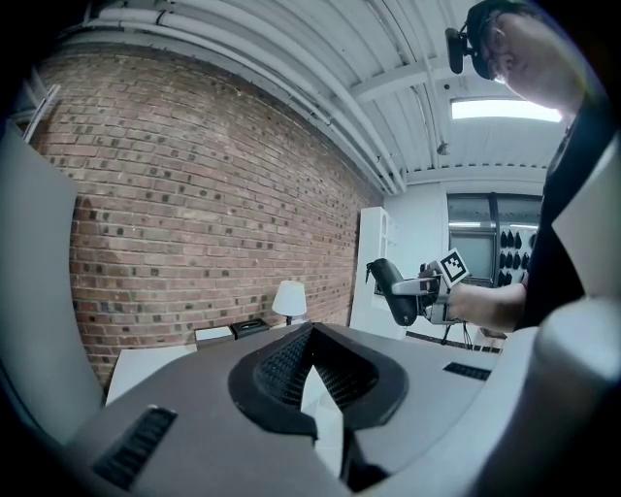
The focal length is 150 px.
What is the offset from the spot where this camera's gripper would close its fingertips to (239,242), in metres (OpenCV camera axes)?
(-0.427, -0.087, 0.711)

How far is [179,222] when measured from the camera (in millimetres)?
581

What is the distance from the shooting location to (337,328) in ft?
0.32

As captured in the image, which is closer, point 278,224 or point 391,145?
point 278,224

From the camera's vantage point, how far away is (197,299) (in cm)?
65.0

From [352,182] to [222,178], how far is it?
1.55m

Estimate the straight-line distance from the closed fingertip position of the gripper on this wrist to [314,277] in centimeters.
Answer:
121.6

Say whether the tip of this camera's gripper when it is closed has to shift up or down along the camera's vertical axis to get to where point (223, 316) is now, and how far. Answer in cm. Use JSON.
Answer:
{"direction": "down", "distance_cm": 35.7}

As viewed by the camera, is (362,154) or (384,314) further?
(362,154)

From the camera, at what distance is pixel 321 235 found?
4.434ft

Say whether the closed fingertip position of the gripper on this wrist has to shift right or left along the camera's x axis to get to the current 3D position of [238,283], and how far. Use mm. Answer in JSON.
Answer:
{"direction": "left", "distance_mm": 439}

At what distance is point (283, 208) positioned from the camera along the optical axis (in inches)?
40.91

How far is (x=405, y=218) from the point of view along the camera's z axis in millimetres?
2340

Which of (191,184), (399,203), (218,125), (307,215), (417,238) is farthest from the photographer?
(399,203)

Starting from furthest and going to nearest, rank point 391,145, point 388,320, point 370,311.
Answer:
point 391,145 > point 370,311 > point 388,320

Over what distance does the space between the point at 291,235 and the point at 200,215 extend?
626mm

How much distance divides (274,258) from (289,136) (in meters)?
1.00

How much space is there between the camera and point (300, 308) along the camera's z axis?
2.755ft

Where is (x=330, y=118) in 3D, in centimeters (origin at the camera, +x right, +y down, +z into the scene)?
(20.2, -126.7, 115.6)

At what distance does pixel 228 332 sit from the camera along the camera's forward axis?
0.69m

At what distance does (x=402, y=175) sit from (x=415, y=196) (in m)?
0.46

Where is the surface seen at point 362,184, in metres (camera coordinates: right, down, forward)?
(0.767, -0.920, 1.971)

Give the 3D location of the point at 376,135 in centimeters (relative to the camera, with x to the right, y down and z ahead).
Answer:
(69.2, -116.1, 121.3)

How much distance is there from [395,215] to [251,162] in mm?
2546

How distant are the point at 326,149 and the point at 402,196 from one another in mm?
1879

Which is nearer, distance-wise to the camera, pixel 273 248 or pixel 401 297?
pixel 401 297

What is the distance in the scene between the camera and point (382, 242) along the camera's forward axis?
166.7 cm
